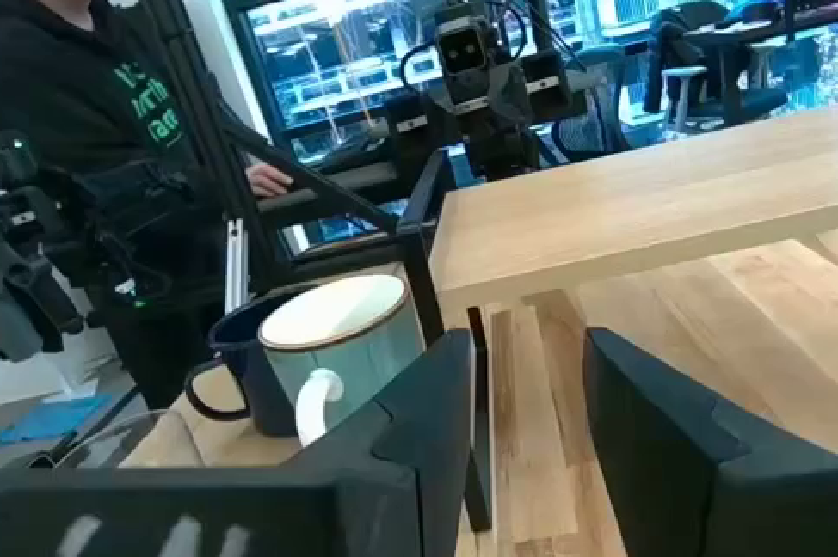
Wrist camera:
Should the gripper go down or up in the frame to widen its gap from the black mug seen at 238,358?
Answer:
up
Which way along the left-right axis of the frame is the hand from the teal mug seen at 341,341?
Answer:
right
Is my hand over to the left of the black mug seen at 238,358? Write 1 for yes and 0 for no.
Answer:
0
